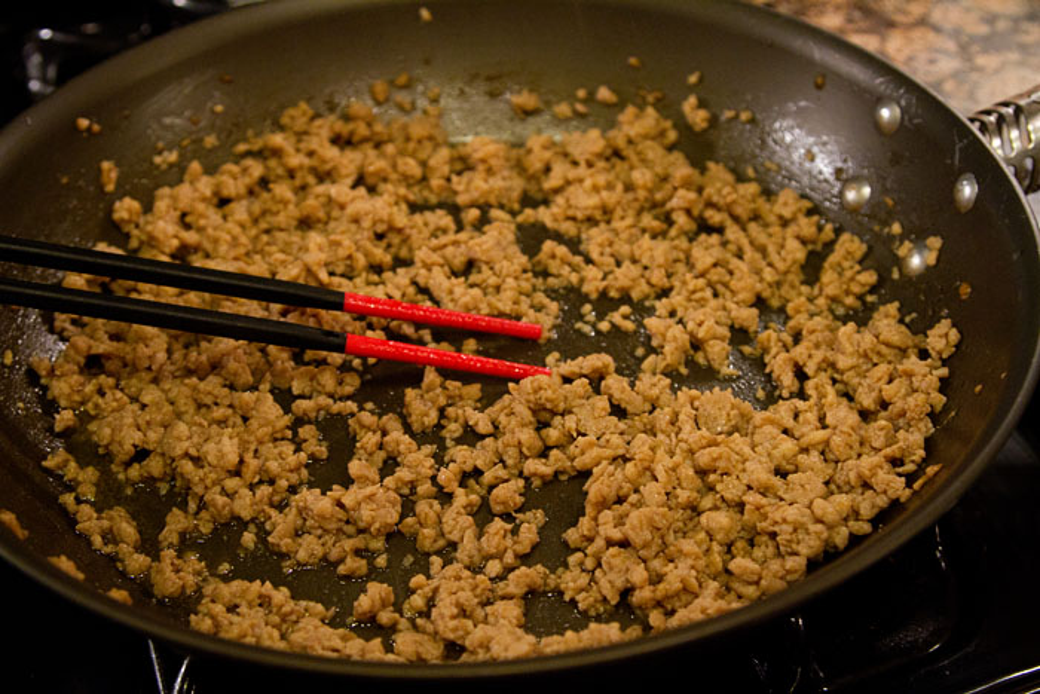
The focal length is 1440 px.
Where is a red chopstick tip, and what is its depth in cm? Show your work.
Position in the image: (439, 358)
Opposite edges: (346, 344), (550, 373)
Size in pixels = √((550 − 346)² + (373 − 344)²) = 206 px
Physical size ≈ 5.6 cm
Depth = focal length × physical size / size in pixels = 1440 × 5.6 / 206 = 39.1 cm
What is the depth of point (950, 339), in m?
0.39
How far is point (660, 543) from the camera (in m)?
0.36
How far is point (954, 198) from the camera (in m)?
0.40
